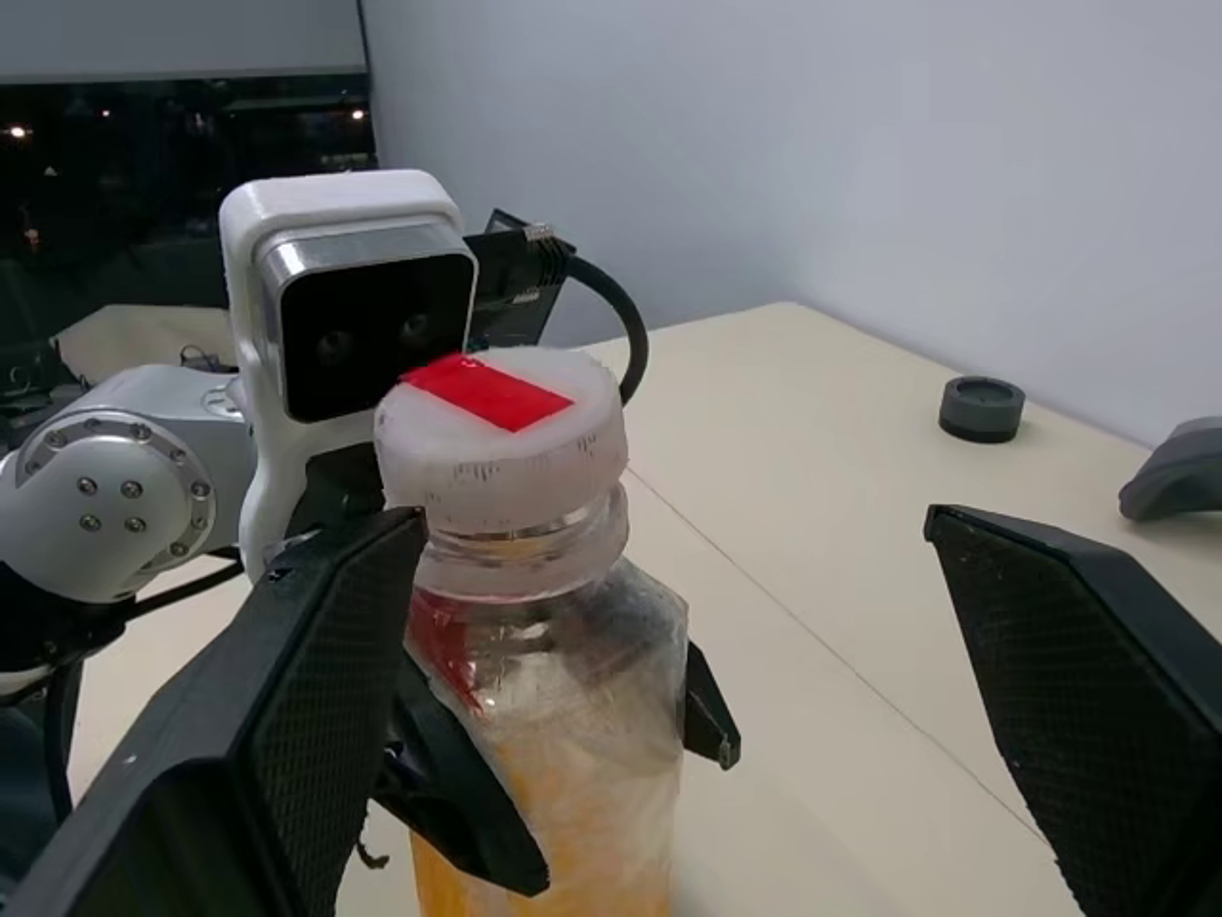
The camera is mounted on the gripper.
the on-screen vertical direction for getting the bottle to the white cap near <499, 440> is up
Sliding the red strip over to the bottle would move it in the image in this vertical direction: down.
